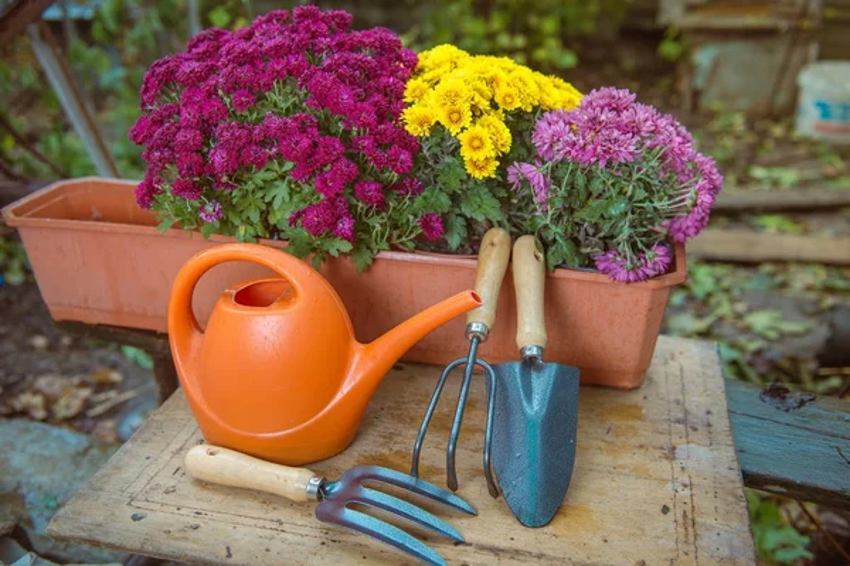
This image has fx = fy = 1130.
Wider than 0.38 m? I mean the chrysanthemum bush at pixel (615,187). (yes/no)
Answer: no
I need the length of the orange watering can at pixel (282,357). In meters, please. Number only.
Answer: 0.295
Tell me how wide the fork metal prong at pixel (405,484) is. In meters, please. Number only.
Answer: 0.012
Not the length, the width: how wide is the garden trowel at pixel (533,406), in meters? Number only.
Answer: 0.075
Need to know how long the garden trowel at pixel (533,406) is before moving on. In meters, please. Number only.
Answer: 0.273
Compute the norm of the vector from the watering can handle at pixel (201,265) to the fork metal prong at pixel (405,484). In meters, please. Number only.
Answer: 0.286
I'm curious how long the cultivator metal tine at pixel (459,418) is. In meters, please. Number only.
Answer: 0.147
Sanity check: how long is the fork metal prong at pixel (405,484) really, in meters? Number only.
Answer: 0.126
